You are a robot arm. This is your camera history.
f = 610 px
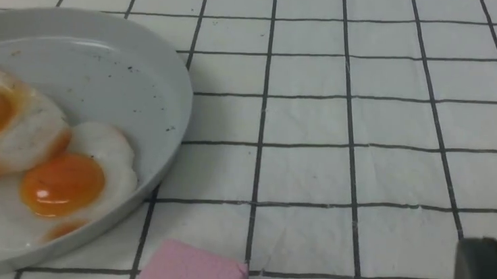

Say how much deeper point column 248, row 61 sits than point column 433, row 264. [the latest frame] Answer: Around 10.9 centimetres
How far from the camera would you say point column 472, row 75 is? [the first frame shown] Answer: Around 35.3 centimetres
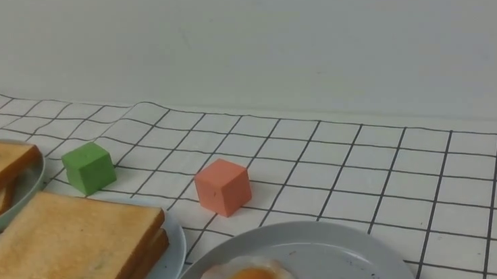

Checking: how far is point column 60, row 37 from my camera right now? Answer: Around 77.3 centimetres
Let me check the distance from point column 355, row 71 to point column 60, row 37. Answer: Around 36.9 centimetres
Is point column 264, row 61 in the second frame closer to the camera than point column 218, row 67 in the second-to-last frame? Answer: No
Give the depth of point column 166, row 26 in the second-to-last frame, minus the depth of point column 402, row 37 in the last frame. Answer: -20.3 centimetres
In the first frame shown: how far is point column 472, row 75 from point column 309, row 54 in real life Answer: Around 9.8 centimetres
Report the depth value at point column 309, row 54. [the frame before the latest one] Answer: Around 37.3 centimetres
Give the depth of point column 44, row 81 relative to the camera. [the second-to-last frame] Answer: Around 35.9 centimetres
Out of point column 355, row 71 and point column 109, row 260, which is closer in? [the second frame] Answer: Point column 109, row 260
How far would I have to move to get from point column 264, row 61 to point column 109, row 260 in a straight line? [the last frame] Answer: Around 29.6 centimetres
